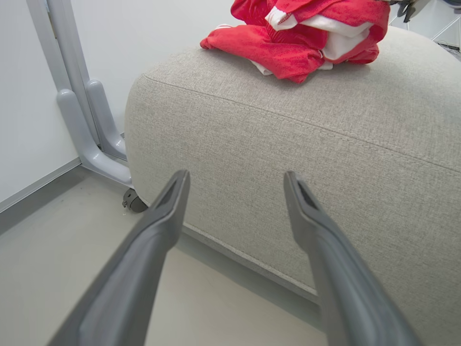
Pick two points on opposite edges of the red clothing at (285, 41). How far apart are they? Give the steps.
Actual size ~ 22.1 cm
Edges: (201, 41), (378, 41)
Size in pixels = 378 - 201 = 177 px
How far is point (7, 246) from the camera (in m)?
0.43
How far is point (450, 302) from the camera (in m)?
0.22
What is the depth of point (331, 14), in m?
0.23
